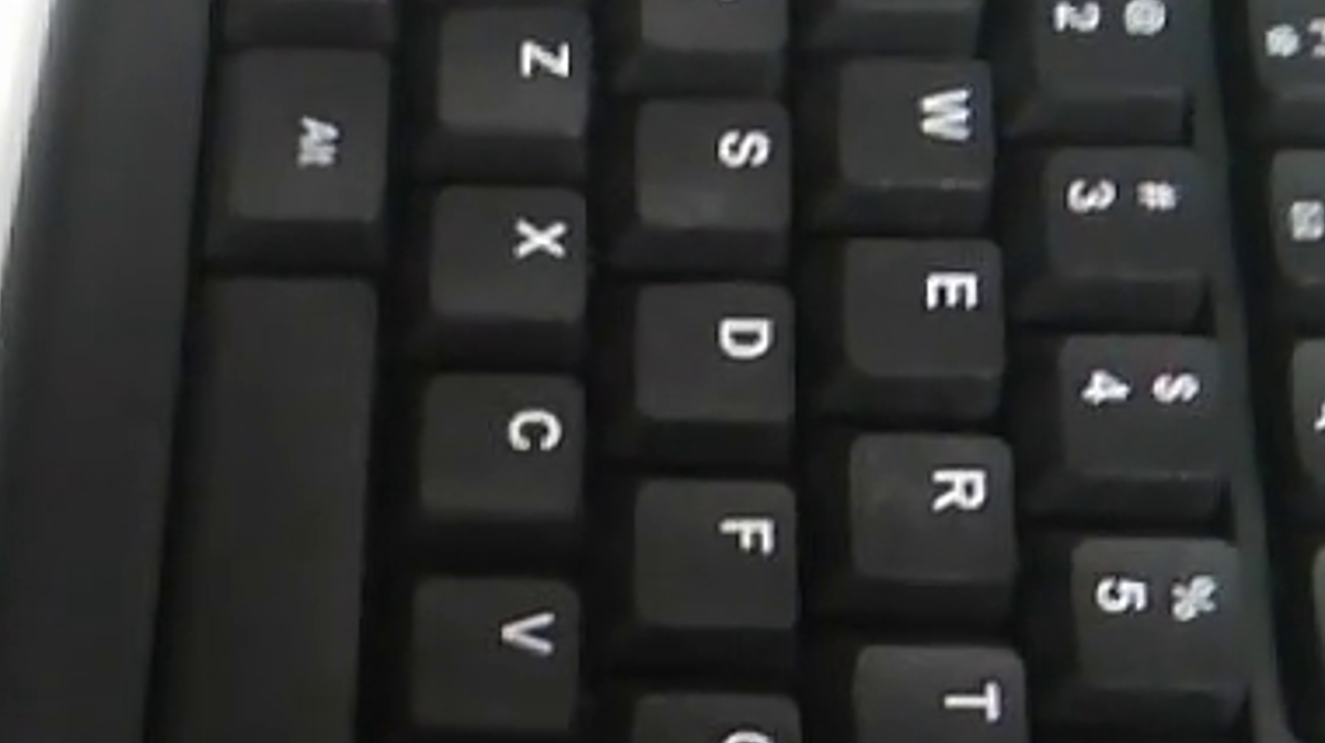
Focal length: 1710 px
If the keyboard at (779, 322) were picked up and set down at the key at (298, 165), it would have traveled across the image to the left.
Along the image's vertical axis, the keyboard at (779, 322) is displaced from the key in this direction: down.
